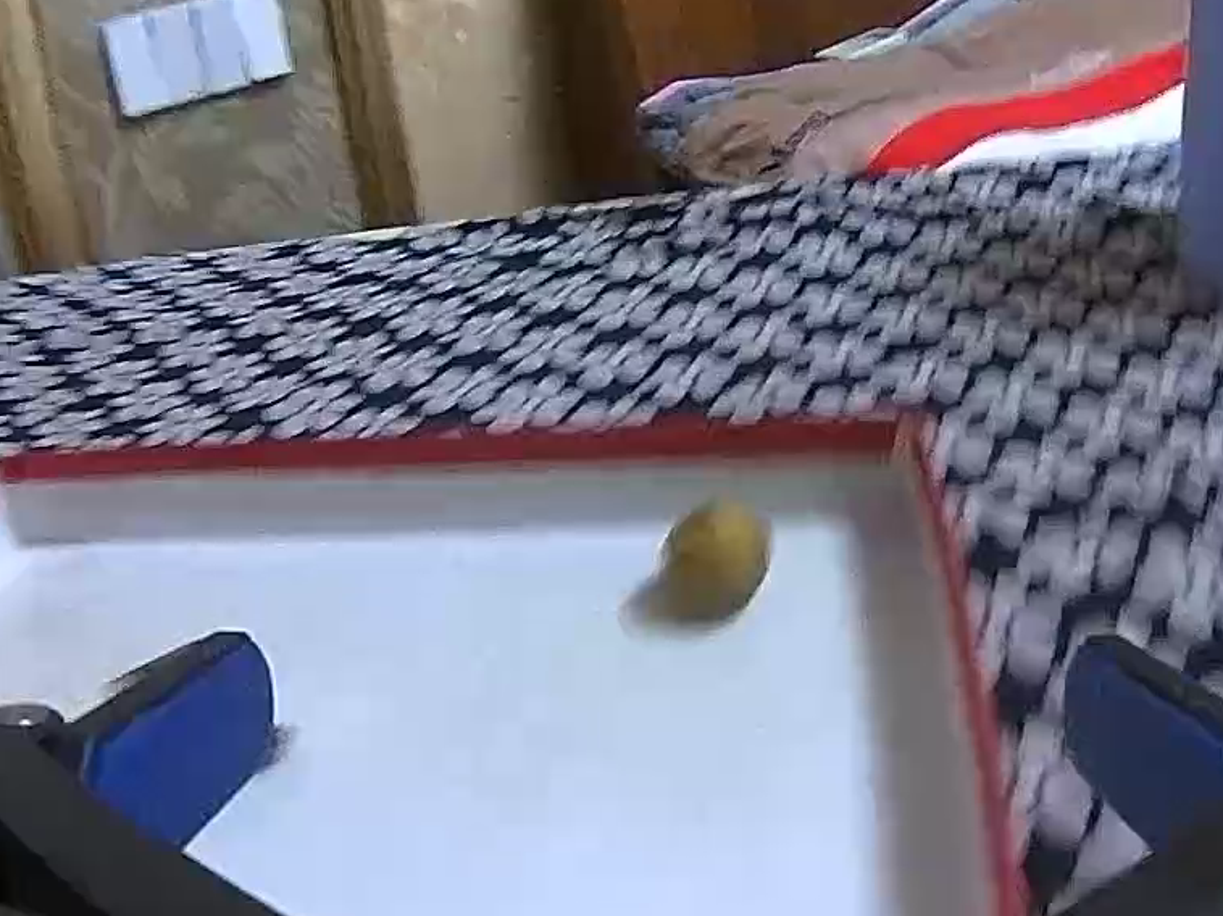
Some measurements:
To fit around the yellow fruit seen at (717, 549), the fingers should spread 1.1 in.
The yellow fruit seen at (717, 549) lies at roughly 12.3 in from the camera.
